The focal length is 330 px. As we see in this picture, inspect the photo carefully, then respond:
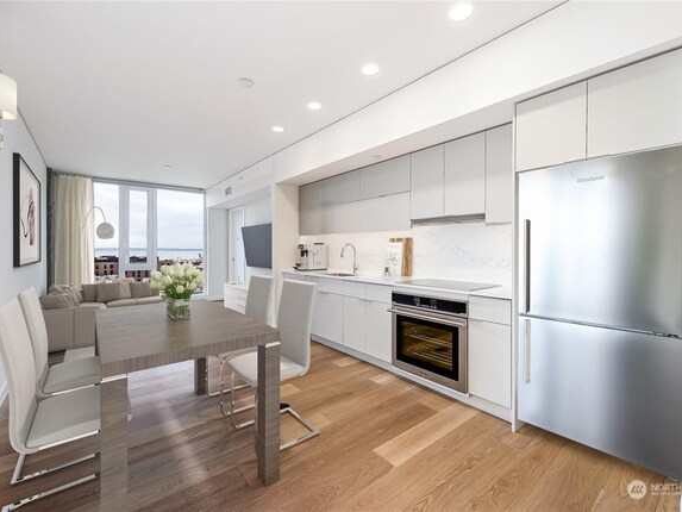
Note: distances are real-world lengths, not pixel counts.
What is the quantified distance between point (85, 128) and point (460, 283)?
461cm

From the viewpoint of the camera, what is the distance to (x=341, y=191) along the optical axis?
171 inches

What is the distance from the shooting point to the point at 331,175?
446 cm

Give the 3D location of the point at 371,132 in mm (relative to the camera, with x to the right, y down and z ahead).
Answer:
(304, -1204, 3205)

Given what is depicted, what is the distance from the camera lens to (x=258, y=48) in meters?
2.34

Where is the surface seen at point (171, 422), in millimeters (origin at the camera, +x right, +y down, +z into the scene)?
(-1221, 1200, 2370)

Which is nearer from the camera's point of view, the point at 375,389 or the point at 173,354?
the point at 173,354

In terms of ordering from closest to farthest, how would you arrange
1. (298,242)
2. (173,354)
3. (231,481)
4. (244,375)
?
(173,354), (231,481), (244,375), (298,242)

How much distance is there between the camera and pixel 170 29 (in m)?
2.13

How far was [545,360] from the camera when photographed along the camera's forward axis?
2117 mm

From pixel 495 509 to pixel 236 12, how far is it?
3073mm

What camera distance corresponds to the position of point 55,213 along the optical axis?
6.05 metres

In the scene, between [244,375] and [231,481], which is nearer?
[231,481]

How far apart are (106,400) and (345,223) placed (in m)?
3.30

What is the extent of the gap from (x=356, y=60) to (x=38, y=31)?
2.13 meters

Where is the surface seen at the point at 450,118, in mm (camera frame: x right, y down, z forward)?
(843, -1057, 2521)

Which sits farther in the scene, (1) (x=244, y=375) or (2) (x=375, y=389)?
(2) (x=375, y=389)

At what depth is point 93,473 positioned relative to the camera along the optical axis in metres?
1.83

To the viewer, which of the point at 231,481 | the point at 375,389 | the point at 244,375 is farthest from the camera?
the point at 375,389

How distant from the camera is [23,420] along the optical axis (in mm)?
1406

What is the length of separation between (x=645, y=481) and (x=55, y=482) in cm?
318

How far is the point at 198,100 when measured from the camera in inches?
124

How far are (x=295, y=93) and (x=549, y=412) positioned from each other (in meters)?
3.19
